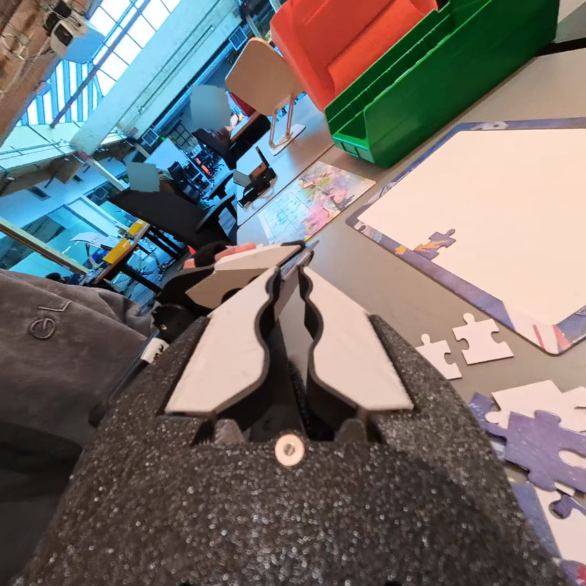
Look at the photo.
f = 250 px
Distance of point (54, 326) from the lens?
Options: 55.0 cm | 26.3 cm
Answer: 26.3 cm
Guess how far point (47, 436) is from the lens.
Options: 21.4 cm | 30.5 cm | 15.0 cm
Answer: 21.4 cm
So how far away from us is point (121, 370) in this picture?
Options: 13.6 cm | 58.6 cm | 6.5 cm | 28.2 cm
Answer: 28.2 cm
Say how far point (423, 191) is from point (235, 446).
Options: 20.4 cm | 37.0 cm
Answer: 37.0 cm
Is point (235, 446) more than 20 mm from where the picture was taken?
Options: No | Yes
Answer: Yes
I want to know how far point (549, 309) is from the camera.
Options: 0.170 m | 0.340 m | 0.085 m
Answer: 0.170 m
